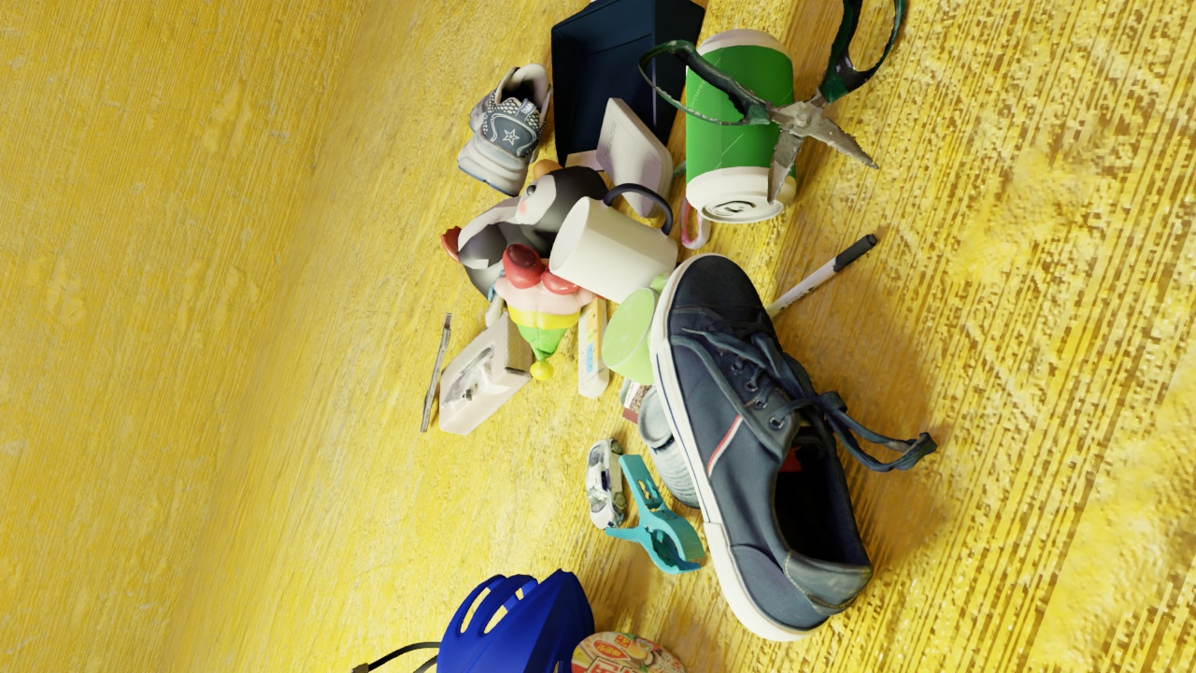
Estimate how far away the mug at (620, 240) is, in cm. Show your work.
Edges: (550, 252), (678, 252)
Real span ≈ 12.0 cm
Apparent span = 678 − 550 = 128 px
Focal length ≈ 860 px
Distance = focal length × real span / apparent span = 860 × 12.0 / 128 = 80.6 cm
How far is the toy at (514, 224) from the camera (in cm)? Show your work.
Edges: (464, 269), (597, 172)
Real span ≈ 18.5 cm
Apparent span = √((597 − 464)² + (269 − 172)²) = 165 px
Distance = focal length × real span / apparent span = 860 × 18.5 / 165 = 96.4 cm
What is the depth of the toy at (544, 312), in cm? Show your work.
Edges: (584, 289), (532, 377)
Real span ≈ 10.9 cm
Apparent span = √((584 − 532)² + (377 − 289)²) = 102 px
Distance = focal length × real span / apparent span = 860 × 10.9 / 102 = 91.9 cm
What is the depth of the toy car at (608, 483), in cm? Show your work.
Edges: (601, 439), (608, 527)
Real span ≈ 8.3 cm
Apparent span = √((608 − 601)² + (527 − 439)²) = 88 px
Distance = focal length × real span / apparent span = 860 × 8.3 / 88 = 81.1 cm
